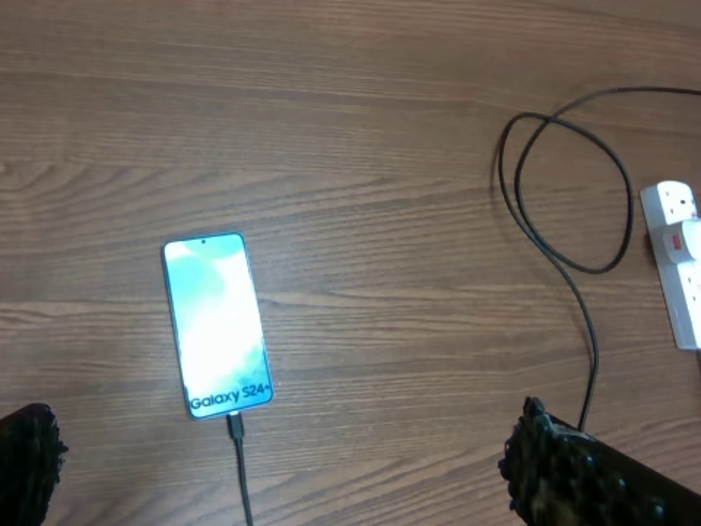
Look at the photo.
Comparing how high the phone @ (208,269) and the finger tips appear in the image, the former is higher.
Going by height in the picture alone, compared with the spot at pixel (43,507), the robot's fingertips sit higher.
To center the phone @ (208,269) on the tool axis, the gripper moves 3.0 in to the left and 4.8 in down.
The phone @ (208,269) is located 13.5 in from the end effector's fingertips.
